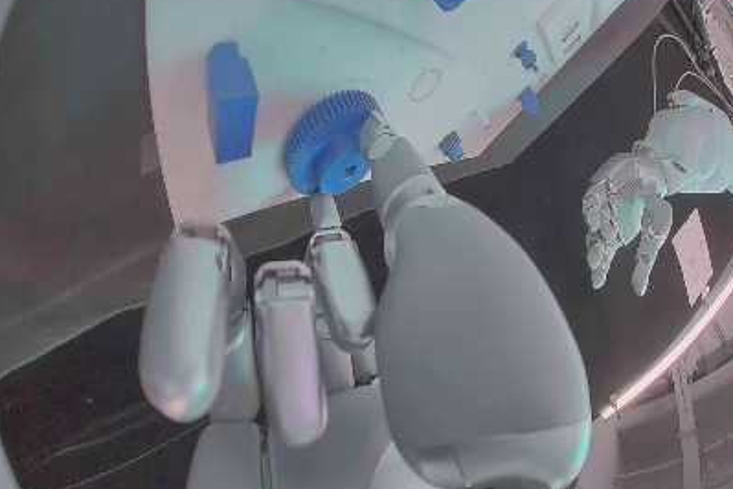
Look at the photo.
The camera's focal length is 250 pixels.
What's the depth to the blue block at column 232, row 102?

6 cm

